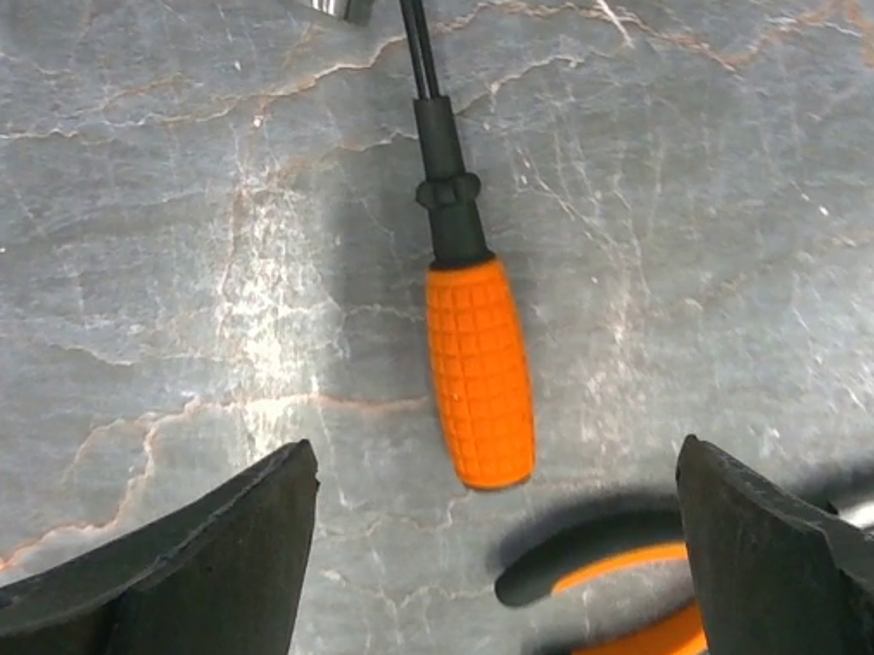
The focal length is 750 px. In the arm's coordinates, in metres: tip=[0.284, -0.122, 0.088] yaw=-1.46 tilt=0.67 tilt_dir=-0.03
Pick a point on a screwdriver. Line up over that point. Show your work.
Screwdriver: at (477, 349)
Spot straight below the gripper: (477, 397)
Offset right in the image ≈ -0.001 m
Offset up in the image ≈ 0.013 m
Image right, in the arm's axes = (cos(yaw), sin(yaw)) = (cos(-1.46), sin(-1.46)) = (0.111, -0.994)
Image up, in the arm's axes = (-sin(yaw), cos(yaw)) = (0.994, 0.111)
Move = offset right × image right + offset up × image up = -0.001 × (0.111, -0.994) + 0.013 × (0.994, 0.111) = (0.013, 0.002) m
New position = tip + move = (0.284, -0.122) + (0.013, 0.002) = (0.297, -0.120) m
Distance to move = √(0.013² + 0.002²) = 0.013 m
Lined up before the move (within 0.02 m)? 0.013 < 0.02, so yes
